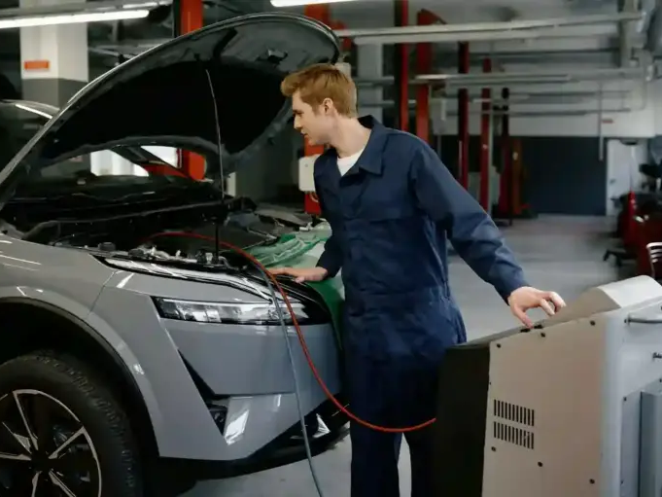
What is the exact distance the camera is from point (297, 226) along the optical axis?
12.0ft

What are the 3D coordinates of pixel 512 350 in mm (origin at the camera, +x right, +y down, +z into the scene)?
(436, 245, 1869)

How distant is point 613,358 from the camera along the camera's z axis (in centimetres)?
172

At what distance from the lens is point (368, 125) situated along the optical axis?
2.40 metres

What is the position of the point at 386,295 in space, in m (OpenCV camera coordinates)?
(0.16, 0.14, 2.28)

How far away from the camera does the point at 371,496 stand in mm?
2417

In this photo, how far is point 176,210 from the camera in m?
3.21

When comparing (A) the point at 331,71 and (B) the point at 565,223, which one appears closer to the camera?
(A) the point at 331,71

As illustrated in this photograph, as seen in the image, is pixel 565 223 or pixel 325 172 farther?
pixel 565 223

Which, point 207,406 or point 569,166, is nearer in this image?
point 207,406

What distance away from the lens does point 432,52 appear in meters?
14.3

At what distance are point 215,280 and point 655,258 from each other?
566 cm

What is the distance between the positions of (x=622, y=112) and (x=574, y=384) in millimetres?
16376

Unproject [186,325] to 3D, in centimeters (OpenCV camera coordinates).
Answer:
(-41, 22, 220)

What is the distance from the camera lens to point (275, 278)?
250 cm

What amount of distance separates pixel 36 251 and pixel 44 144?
37 cm

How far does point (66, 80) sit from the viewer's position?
8.89 metres

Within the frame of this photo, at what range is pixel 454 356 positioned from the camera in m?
2.04

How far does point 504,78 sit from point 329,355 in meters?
8.95

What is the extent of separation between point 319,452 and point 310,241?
1003mm

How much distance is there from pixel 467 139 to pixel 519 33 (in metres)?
4.57
